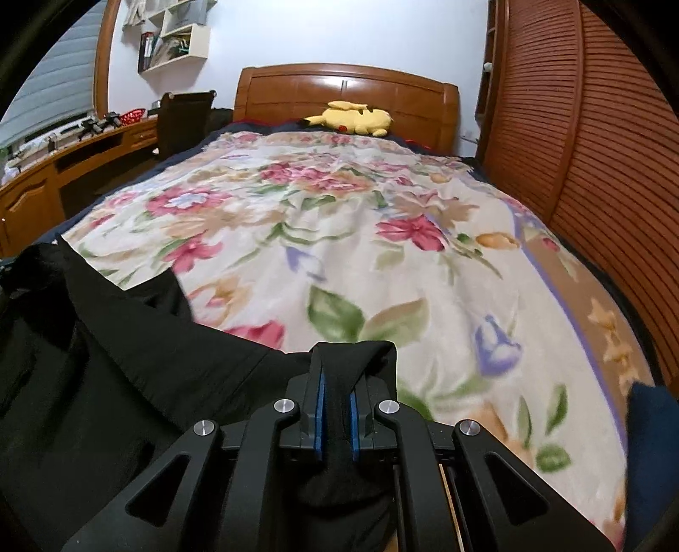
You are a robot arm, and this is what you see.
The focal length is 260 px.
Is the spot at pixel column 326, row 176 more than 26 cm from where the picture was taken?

yes

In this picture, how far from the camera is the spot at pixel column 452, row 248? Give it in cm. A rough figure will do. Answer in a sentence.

The estimated depth of the spot at pixel column 452, row 248 from the camera is 35 cm.

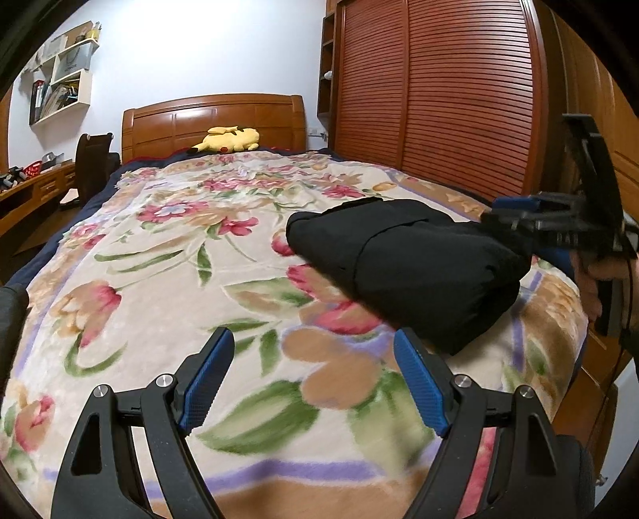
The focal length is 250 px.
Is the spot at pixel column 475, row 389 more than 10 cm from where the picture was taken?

no

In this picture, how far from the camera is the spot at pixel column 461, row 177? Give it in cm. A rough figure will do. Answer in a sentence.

The estimated depth of the spot at pixel column 461, row 177 from the camera is 82 cm.

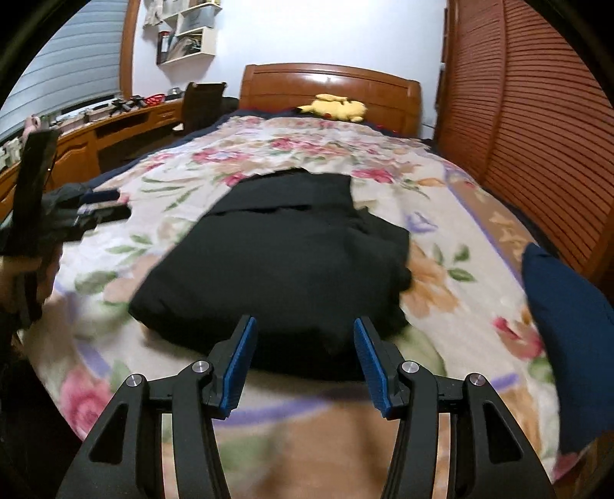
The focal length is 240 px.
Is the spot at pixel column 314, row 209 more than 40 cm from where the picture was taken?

no

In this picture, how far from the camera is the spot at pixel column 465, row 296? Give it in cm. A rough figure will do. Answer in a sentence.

The estimated depth of the spot at pixel column 465, row 296 from the camera is 22 cm.

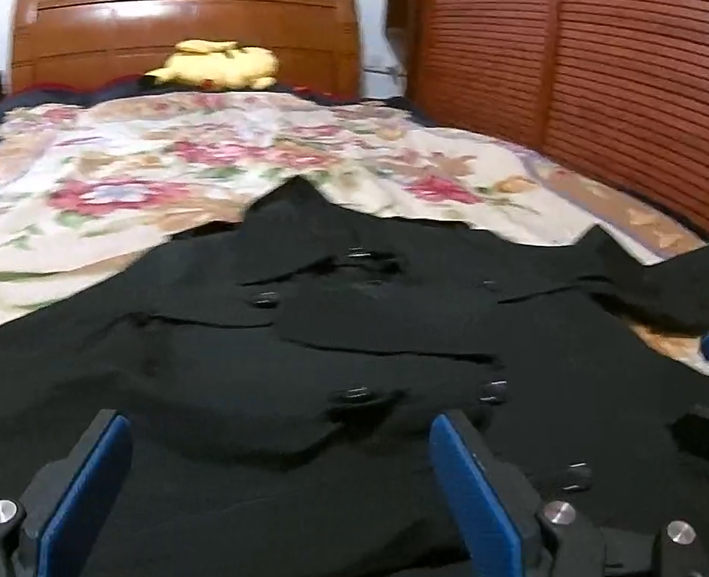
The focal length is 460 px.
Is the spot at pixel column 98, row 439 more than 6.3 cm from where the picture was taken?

yes

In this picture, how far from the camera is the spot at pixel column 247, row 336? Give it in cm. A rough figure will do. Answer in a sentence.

The estimated depth of the spot at pixel column 247, row 336 from the camera is 31 cm.

